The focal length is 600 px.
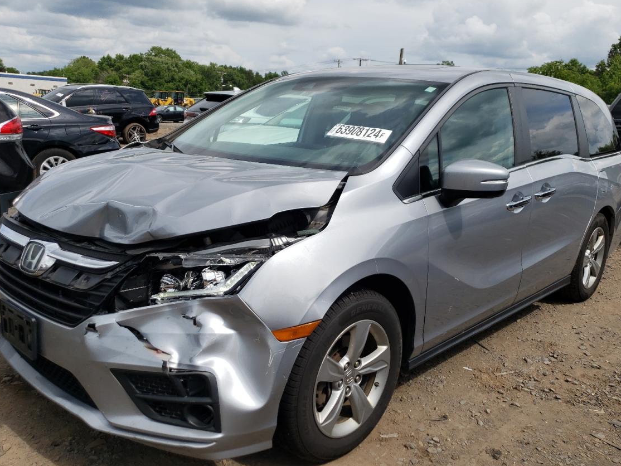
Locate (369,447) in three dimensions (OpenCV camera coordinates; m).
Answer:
(0.28, 1.01, 2.79)

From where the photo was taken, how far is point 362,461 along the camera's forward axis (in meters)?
2.68

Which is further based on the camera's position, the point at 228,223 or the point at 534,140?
the point at 534,140

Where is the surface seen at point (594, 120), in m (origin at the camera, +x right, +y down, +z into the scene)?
(2.26, -0.90, 4.78)

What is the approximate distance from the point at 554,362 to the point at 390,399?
1.56 meters

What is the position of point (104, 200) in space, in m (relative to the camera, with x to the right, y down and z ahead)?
(-0.83, -0.13, 2.42)

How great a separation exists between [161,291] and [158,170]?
0.73m

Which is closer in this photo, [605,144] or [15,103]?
[605,144]

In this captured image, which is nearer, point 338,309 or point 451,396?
point 338,309

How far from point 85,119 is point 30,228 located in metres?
6.52

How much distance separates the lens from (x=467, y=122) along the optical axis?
10.6 feet

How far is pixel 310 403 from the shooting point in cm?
238

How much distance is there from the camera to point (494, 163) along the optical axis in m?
3.30

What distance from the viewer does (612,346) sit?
4.20 metres

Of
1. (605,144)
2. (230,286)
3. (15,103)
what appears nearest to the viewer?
(230,286)

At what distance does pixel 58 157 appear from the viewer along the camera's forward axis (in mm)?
8294

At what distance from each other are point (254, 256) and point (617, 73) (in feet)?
279

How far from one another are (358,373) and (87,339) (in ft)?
3.74

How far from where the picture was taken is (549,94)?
4.13 meters

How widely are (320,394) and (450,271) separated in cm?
97

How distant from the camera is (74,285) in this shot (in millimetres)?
2267

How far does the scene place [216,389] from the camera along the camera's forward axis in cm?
212

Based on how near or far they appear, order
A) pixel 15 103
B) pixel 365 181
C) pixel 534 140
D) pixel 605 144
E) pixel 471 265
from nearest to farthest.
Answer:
pixel 365 181, pixel 471 265, pixel 534 140, pixel 605 144, pixel 15 103
